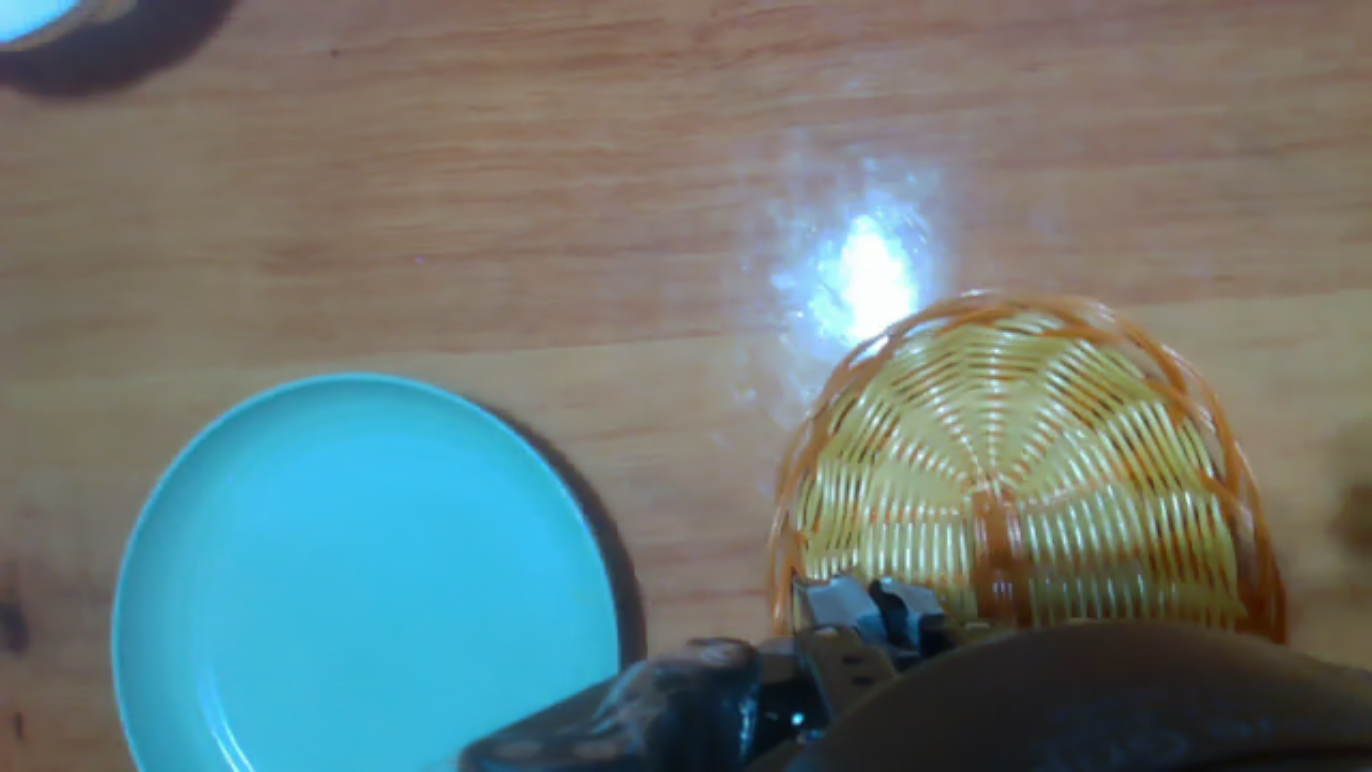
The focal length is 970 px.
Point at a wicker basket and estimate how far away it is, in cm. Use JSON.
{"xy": [1017, 472], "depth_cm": 32.1}
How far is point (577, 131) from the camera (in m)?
0.36
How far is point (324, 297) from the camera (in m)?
0.38
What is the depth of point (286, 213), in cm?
38.9
